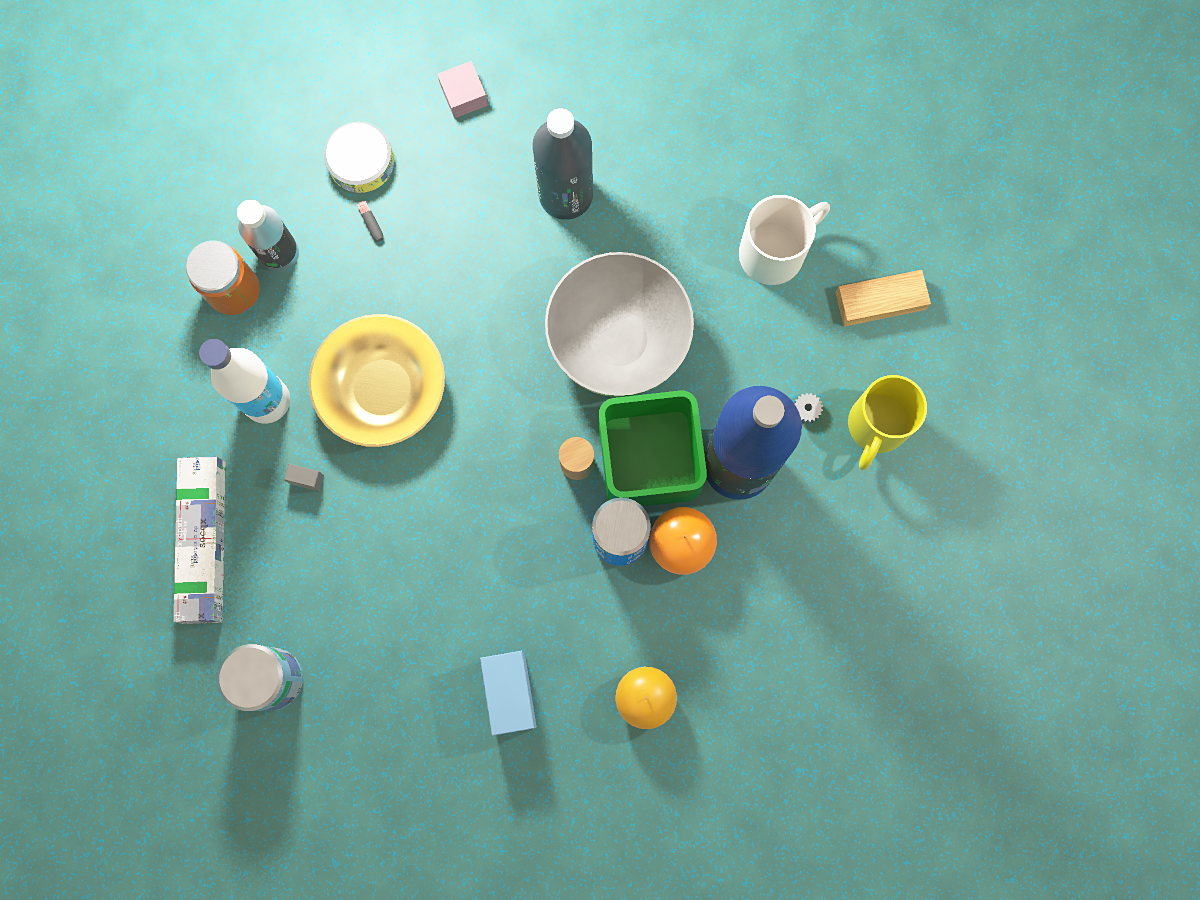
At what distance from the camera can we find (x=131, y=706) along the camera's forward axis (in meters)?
1.60

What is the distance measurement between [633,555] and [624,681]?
0.485 feet

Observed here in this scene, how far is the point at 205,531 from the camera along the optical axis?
63.18 inches

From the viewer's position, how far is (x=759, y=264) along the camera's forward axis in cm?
164.1

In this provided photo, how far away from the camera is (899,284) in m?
1.67

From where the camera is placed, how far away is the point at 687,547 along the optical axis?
1.56m

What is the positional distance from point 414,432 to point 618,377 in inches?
10.25

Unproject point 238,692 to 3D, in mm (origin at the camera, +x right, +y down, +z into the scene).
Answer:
(-403, 270, 1498)

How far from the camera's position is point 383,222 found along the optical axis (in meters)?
1.72

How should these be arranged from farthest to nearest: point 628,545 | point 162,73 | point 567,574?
point 162,73, point 567,574, point 628,545

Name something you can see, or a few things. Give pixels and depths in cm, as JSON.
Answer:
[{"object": "plug", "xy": [370, 221], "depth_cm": 170.2}, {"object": "mug", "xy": [888, 414], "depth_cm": 166.4}]

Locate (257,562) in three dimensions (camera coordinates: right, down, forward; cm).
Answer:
(-41.7, 13.7, 163.6)

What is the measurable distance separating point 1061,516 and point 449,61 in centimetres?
96.9

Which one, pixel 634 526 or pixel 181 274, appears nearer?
pixel 634 526

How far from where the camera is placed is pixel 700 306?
1694mm

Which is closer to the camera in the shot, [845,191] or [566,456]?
[566,456]

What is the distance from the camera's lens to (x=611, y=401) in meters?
1.58

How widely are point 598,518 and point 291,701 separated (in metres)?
0.43
